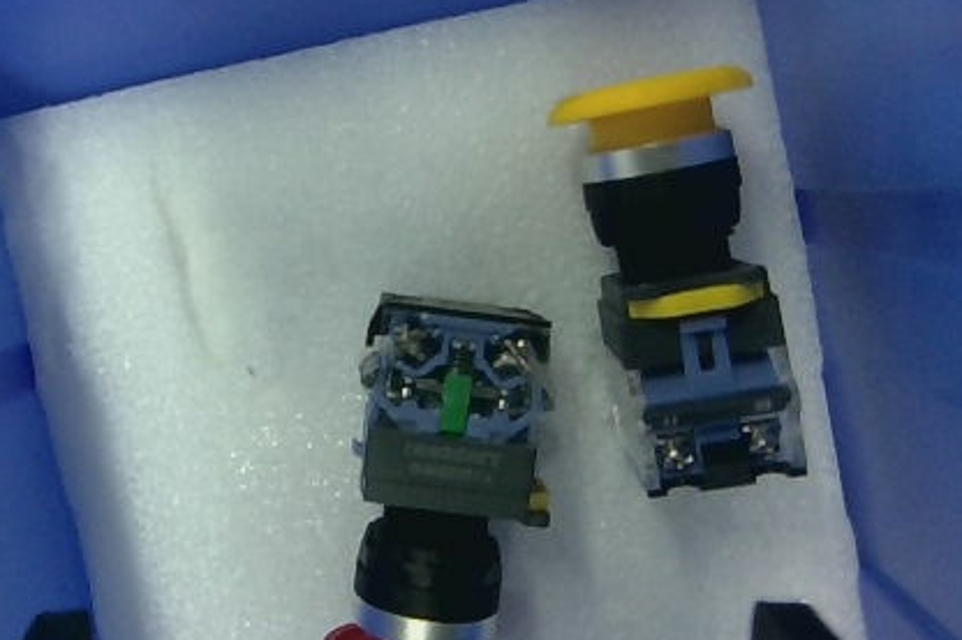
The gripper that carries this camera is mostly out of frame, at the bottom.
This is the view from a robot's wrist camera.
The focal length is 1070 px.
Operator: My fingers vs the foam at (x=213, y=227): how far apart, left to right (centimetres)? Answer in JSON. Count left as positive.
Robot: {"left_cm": 3.9}
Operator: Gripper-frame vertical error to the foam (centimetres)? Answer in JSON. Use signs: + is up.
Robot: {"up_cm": 5.3}
